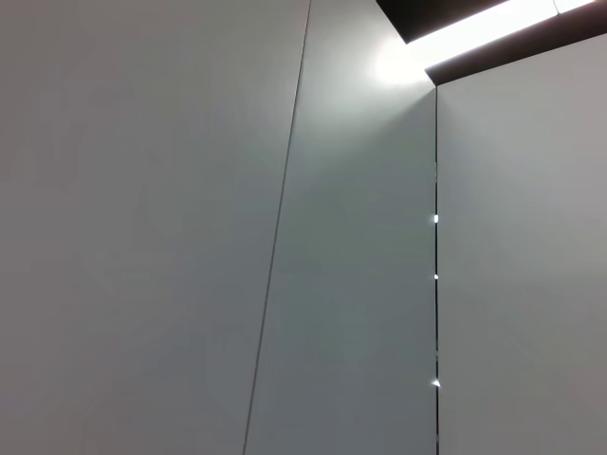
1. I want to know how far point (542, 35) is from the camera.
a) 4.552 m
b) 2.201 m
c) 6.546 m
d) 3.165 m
b)
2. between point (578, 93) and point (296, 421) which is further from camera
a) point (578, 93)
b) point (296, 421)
a)
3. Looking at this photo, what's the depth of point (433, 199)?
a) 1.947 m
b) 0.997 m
b)
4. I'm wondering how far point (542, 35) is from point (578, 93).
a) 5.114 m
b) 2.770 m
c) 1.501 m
c)
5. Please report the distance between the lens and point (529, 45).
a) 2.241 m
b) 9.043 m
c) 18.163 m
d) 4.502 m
a)
